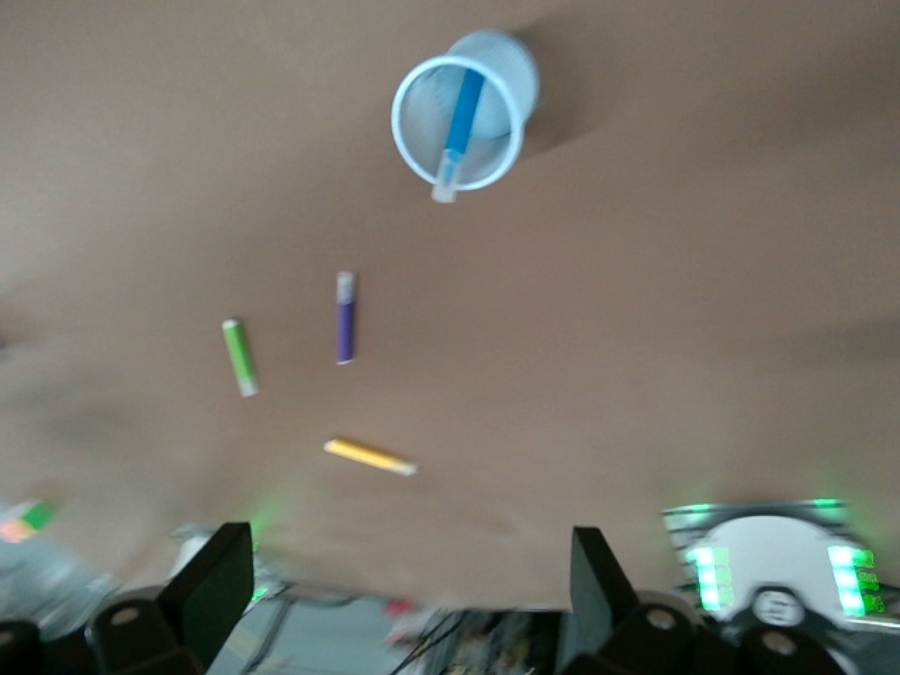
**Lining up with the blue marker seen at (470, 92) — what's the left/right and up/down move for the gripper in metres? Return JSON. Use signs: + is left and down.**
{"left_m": -0.025, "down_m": -0.212}

